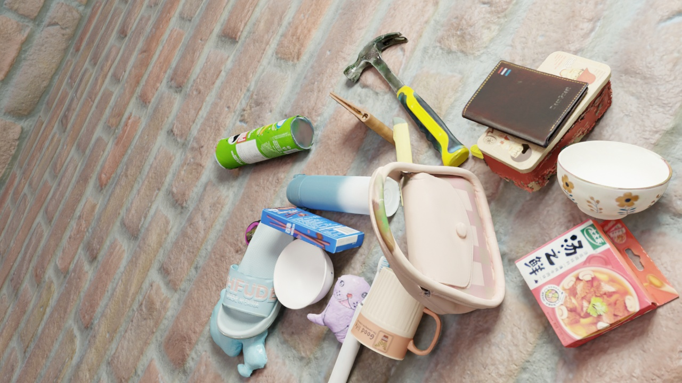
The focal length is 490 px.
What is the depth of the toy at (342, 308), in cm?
77.5
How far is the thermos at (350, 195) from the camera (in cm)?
84.1
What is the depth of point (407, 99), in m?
0.807
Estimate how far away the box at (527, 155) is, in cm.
63.1
